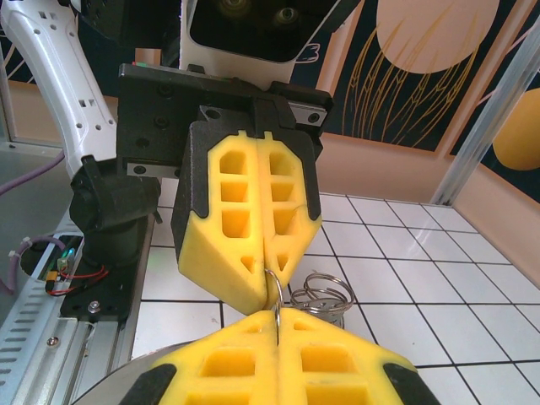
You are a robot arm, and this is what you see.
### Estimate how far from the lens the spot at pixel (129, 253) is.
approximately 41.8 cm

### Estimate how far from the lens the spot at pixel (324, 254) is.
approximately 56.1 cm

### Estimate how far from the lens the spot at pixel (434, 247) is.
approximately 65.8 cm

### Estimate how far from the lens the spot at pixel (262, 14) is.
approximately 11.4 cm

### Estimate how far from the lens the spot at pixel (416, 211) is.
approximately 77.0 cm

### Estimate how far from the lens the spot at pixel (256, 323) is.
approximately 8.2 cm

